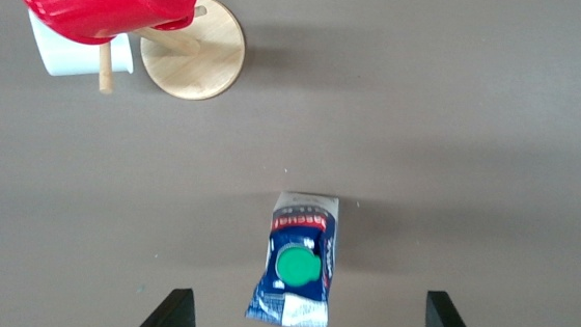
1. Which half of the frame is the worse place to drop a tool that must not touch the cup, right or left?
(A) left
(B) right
(A)
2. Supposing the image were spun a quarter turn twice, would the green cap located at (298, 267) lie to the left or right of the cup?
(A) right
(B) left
(B)
